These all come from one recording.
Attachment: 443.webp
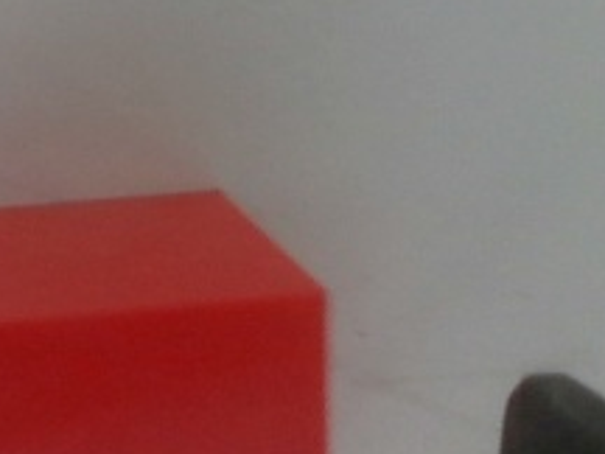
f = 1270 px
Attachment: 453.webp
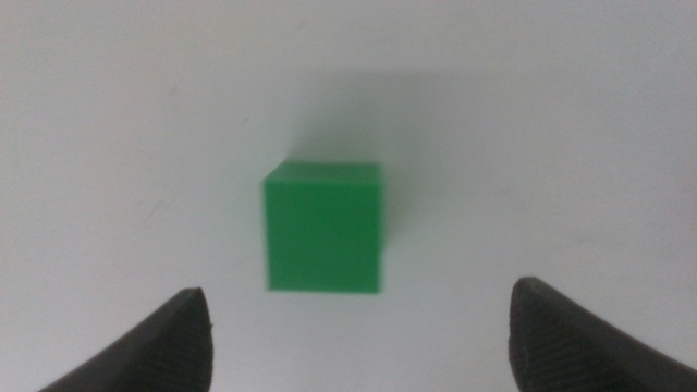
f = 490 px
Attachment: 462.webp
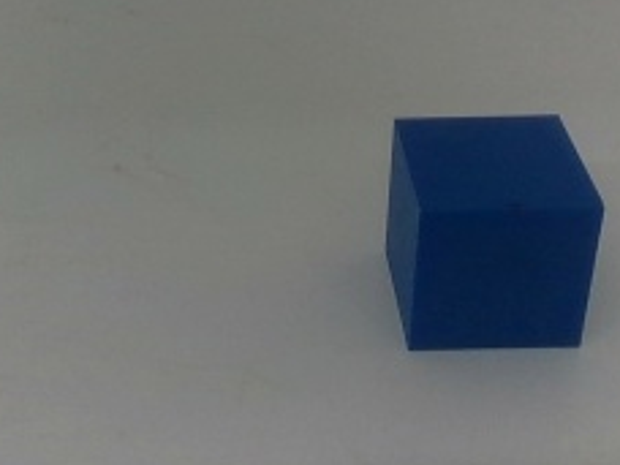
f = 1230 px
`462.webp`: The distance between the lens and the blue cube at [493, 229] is 347 mm.
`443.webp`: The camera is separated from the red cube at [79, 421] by 132 mm.
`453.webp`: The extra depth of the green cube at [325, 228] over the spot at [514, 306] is 87 mm.
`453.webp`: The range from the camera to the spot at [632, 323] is 253 mm.
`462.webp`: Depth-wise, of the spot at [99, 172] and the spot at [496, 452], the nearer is the spot at [496, 452].
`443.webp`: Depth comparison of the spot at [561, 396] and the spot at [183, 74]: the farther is the spot at [183, 74].
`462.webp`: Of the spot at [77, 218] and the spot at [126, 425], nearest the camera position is the spot at [126, 425].
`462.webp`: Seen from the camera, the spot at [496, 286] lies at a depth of 358 mm.
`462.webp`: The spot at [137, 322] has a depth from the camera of 378 mm.
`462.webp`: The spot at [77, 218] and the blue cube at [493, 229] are 151 mm apart.
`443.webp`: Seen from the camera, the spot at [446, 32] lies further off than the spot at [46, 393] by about 47 mm.
